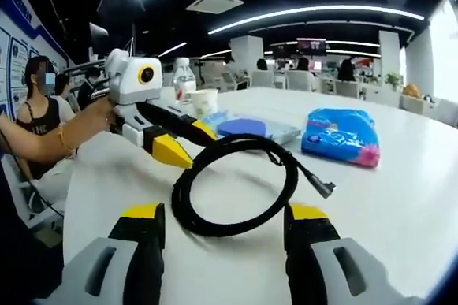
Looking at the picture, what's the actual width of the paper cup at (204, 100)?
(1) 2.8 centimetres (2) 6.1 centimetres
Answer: 2
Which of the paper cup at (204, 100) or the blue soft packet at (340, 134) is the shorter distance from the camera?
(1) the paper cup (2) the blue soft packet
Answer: 2
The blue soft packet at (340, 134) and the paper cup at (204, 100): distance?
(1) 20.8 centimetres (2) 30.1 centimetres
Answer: 2
